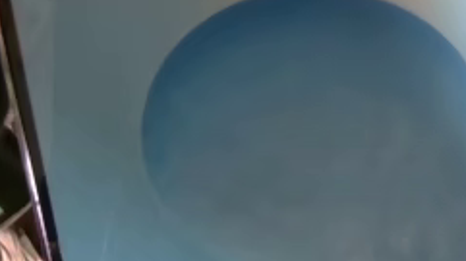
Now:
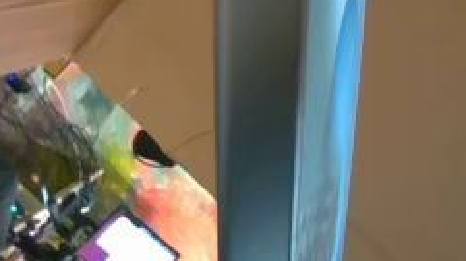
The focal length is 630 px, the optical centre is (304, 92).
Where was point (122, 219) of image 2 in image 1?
hidden
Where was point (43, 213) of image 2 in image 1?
hidden
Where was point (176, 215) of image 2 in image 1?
hidden
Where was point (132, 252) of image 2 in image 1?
hidden
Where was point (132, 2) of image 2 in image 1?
out of view
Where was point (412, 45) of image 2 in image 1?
out of view
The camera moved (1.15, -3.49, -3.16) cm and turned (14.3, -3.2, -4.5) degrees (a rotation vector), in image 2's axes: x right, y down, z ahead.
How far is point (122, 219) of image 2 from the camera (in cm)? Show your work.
Match in image 1: hidden, so can't triangulate
Depth ≈ 251.0 cm
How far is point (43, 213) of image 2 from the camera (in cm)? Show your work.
Match in image 1: hidden, so can't triangulate
Depth ≈ 216.8 cm
